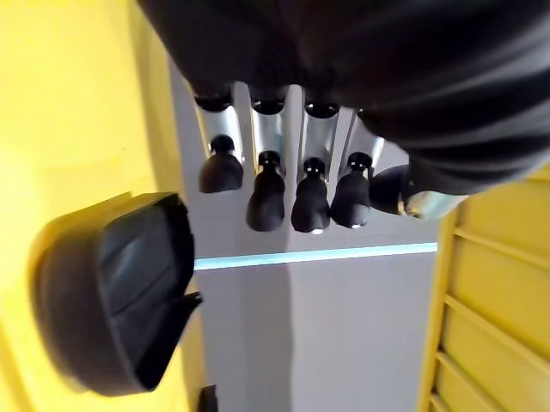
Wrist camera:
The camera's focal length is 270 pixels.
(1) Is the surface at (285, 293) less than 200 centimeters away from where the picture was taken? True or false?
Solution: True
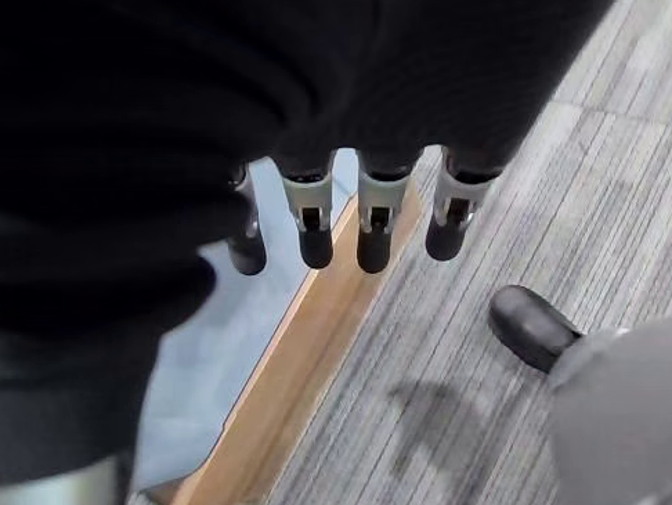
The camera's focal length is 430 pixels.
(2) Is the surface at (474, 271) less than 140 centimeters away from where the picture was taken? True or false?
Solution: True
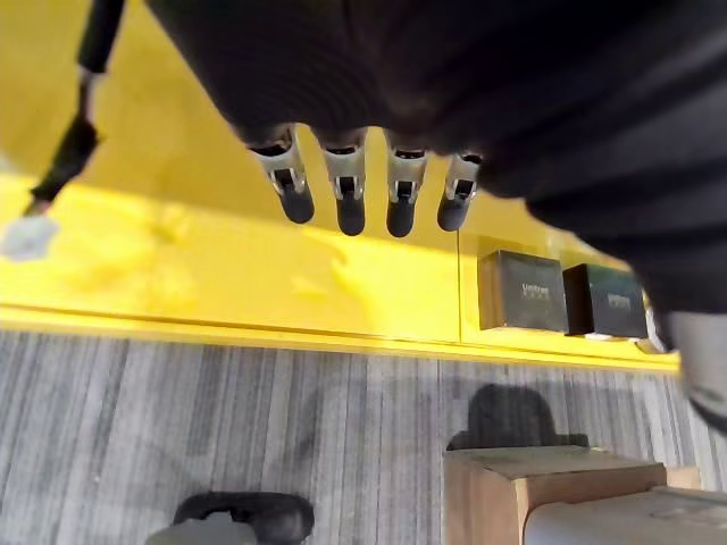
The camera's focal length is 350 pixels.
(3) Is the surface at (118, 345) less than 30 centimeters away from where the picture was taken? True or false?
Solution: False
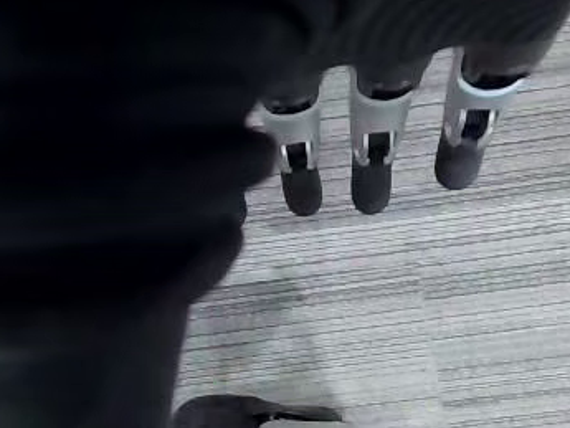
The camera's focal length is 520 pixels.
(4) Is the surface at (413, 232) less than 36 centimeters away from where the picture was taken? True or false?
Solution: False
